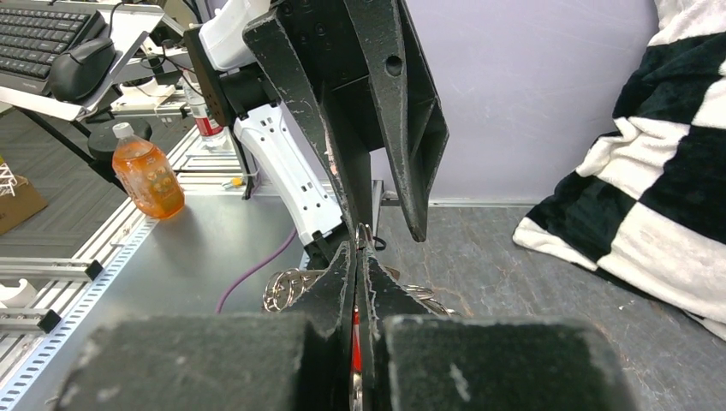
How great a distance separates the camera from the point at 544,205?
26.66 inches

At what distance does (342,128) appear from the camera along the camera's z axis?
0.199m

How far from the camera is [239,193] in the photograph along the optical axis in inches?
32.81

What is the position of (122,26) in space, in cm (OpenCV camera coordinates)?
(-32.8, -24.9, 50.5)

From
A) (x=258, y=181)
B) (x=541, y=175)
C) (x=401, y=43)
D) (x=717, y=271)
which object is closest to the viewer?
(x=401, y=43)

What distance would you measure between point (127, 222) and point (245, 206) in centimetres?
25.2

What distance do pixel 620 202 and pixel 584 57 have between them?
0.838 ft

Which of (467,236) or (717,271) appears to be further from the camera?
(467,236)

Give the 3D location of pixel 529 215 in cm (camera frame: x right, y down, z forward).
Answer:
(31.2, 1.6, 68.4)

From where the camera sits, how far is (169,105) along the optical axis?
3.939ft

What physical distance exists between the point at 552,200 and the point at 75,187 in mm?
2804

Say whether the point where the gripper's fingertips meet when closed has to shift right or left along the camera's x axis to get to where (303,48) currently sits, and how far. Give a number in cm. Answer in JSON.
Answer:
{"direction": "left", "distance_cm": 2.7}

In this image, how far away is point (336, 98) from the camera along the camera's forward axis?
204 millimetres

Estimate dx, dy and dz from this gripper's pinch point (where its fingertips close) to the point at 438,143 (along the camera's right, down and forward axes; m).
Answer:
(0.046, -0.053, 0.064)

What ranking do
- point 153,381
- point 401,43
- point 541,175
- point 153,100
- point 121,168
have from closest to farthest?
1. point 153,381
2. point 401,43
3. point 121,168
4. point 541,175
5. point 153,100

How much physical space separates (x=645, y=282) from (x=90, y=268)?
910 mm

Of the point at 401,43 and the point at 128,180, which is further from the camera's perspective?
the point at 128,180

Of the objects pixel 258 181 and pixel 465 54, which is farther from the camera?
pixel 258 181

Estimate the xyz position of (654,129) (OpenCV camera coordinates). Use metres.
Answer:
(0.412, -0.108, 0.515)

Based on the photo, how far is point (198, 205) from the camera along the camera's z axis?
2.672 feet

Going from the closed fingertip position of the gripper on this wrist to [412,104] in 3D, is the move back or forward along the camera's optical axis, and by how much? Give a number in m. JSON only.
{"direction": "forward", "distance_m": 0.053}

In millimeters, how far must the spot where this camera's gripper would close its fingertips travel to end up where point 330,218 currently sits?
357

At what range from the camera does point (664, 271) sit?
0.515 meters

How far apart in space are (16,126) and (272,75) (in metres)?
4.311

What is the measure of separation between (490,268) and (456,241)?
79 mm

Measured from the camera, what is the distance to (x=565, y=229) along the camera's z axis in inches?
25.11

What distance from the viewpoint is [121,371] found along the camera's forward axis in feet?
0.100
